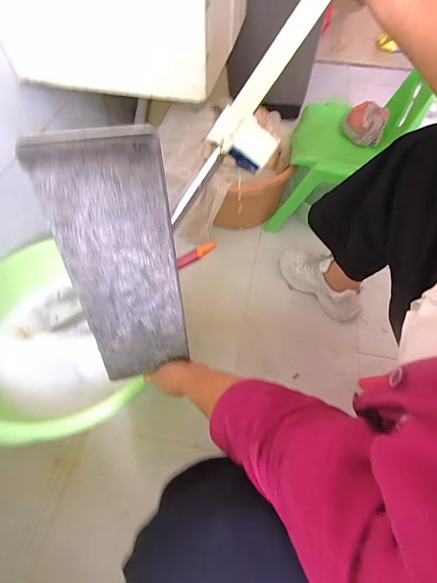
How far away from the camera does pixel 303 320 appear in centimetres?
90.7

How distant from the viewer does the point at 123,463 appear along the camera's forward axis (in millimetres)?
693

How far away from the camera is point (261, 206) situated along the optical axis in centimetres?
102.7

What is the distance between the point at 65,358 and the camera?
2.366ft

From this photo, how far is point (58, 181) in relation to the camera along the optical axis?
1.190 ft

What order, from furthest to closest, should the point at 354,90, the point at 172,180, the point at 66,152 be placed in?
the point at 354,90
the point at 172,180
the point at 66,152

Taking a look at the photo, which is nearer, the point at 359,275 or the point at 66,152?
the point at 66,152

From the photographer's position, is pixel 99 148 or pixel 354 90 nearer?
pixel 99 148

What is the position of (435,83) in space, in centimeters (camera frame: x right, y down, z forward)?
(25.2, -24.2, 38.2)

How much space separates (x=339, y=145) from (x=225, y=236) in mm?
418

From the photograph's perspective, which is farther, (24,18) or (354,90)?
(354,90)

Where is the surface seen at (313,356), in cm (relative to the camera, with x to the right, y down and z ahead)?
(24.5, 16.8, 84.5)

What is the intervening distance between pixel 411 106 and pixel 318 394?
0.778 m

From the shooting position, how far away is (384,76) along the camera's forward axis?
1648 millimetres

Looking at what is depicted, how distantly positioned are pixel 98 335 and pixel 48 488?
0.416 meters

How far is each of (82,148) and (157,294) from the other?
21.6cm

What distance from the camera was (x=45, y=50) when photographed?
68.7 cm

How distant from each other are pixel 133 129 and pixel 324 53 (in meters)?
2.068

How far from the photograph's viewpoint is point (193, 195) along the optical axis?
457 millimetres

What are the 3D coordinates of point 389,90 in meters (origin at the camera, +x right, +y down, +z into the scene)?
(0.846, -0.995, 1.628)

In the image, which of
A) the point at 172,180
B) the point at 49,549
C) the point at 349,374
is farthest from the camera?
the point at 172,180

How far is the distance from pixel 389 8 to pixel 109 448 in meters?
0.866

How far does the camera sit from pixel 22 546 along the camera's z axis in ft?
2.055
